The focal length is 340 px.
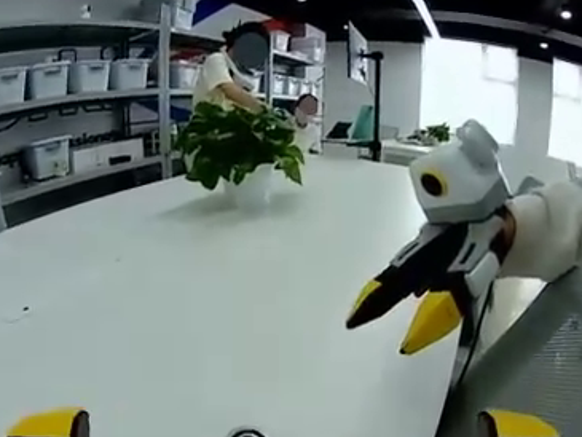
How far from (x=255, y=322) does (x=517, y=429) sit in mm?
394

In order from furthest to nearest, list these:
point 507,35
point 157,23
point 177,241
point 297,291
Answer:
point 507,35, point 157,23, point 177,241, point 297,291

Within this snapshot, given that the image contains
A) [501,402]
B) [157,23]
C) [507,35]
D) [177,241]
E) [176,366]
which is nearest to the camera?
[501,402]

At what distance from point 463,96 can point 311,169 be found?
4.628 metres

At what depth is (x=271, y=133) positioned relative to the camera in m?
0.883

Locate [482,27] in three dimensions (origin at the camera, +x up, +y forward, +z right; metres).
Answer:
(3.231, 4.200, 3.044)

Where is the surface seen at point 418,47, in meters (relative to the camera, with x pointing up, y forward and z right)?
(3.032, 5.002, 2.155)

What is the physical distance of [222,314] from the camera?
45.1cm

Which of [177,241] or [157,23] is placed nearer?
[177,241]

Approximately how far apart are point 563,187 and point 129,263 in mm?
692

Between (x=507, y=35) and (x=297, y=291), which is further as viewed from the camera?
(x=507, y=35)

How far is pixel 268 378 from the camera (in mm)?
336

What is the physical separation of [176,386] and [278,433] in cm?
12.4

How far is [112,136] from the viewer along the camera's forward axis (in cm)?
267.2

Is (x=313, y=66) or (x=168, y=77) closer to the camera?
(x=168, y=77)

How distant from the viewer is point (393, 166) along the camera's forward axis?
6.200 ft

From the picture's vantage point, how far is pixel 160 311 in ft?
1.480

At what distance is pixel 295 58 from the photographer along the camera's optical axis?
13.087 feet

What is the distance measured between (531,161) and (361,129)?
13.822 ft

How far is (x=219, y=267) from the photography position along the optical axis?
0.594m

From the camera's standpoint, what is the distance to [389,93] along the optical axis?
214.21 inches

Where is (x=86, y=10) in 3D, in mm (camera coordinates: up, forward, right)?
(1506, 1689, -1392)

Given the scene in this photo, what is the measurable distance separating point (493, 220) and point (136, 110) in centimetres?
312.3
